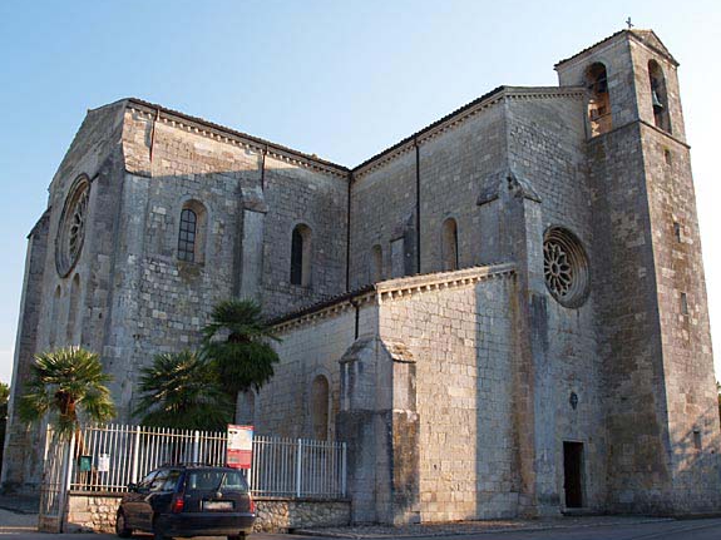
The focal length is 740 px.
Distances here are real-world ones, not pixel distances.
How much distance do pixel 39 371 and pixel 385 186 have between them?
17485mm

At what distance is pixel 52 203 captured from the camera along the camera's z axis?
31500mm

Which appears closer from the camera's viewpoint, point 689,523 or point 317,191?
point 689,523

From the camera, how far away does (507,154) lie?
982 inches

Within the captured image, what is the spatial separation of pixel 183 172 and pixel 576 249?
14.6 m

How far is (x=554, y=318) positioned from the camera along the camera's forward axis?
965 inches

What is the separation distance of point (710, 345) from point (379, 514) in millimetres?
14886

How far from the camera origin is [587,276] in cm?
2649

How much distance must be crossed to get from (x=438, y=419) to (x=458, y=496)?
86.0 inches

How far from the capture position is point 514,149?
25.3 metres

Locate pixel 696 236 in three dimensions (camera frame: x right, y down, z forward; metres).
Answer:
(12.31, -1.23, 27.34)

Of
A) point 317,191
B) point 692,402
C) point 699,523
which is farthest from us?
point 317,191

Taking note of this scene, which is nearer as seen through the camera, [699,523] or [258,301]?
[699,523]

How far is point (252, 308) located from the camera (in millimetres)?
21244

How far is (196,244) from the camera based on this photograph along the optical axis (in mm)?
27259

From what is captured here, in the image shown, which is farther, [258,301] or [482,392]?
[258,301]

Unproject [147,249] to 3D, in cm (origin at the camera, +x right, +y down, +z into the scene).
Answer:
(-745, -70, 2553)

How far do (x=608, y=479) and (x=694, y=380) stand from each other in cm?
443

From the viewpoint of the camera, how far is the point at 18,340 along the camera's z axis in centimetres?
2978

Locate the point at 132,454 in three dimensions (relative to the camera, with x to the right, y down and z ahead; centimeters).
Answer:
(-503, 406, 1598)

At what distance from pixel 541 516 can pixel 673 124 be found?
16368mm

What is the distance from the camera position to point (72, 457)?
49.9 ft

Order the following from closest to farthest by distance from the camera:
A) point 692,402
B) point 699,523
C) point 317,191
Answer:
point 699,523
point 692,402
point 317,191
